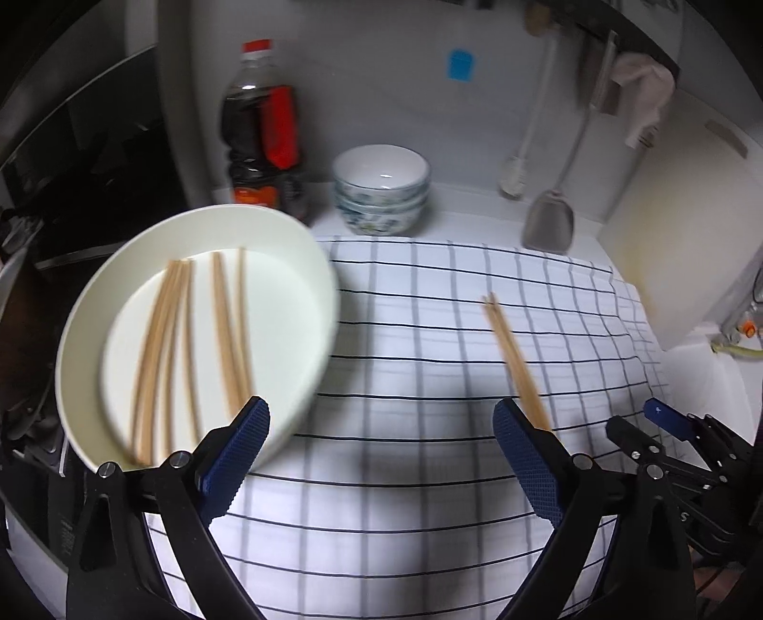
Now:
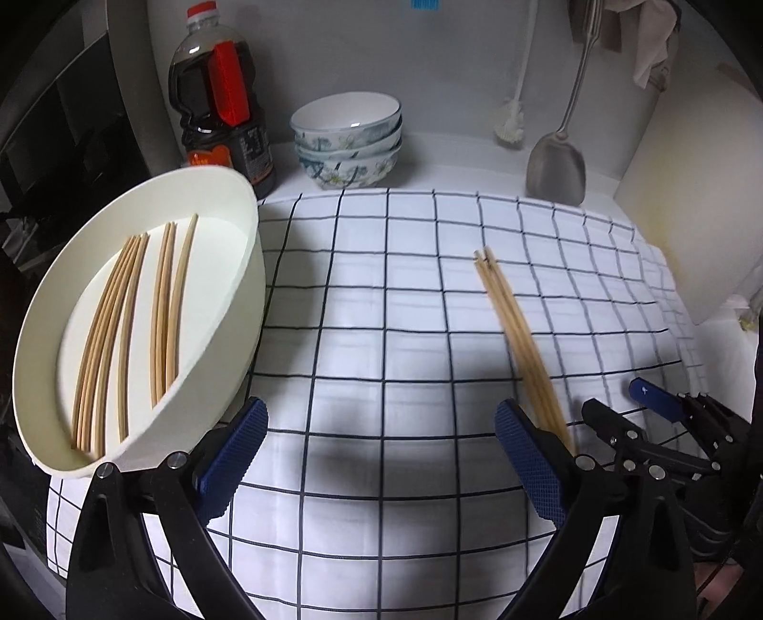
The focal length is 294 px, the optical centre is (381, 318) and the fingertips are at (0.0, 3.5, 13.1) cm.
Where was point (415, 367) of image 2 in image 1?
[440, 388]
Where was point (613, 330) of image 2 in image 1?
[589, 358]
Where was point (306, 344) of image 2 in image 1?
[357, 370]
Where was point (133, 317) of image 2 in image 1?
[194, 336]
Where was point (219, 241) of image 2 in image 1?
[274, 276]
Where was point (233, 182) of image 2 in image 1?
[289, 225]
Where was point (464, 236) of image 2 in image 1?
[475, 283]
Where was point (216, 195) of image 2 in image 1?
[269, 233]
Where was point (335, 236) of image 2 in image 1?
[371, 280]
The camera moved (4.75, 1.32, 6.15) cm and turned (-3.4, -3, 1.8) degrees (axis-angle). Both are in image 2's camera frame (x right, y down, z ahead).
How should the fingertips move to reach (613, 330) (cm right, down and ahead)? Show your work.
In image 1: (589, 358)
Lens distortion: too large to triangulate
Estimated depth ≈ 21.7 cm
Right of the camera ≈ 22.2 cm
Down from the camera ≈ 1.1 cm
Offset = (right, down, depth) - fingertips = (22.2, 1.1, 21.7) - (0.0, 3.5, 13.1) = (22.2, -2.4, 8.6) cm
Between the fingers? no
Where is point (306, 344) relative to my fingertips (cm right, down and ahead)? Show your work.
In image 1: (357, 370)
Lens distortion: small
Without the rotation = (357, 370) rotated by (3.4, 3, -1.8) degrees = (374, 353)
Parallax in x = 374 - 306 = 68 px
Pixels from centre = 374 - 381 = -7 px
Depth = (focal length × move right - pixels from centre × move ahead) / parallax = (294 × 4.75 - (-7) × 6.15) / 68 = (1396.5 - (-43.05)) / 68 = 1439.55 / 68 = 21.2 cm
Right of the camera ≈ -5.6 cm
Down from the camera ≈ 1.9 cm
Offset = (right, down, depth) - fingertips = (-5.6, 1.9, 21.2) - (0.0, 3.5, 13.1) = (-5.6, -1.6, 8.1) cm
Between the fingers? no
